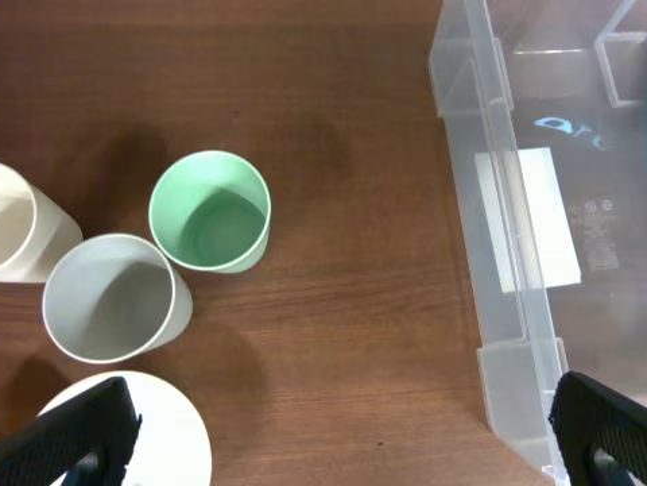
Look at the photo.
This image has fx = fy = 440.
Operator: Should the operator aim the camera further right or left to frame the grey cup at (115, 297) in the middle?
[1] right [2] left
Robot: 2
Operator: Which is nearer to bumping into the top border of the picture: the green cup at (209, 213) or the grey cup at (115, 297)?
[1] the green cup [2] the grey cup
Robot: 1
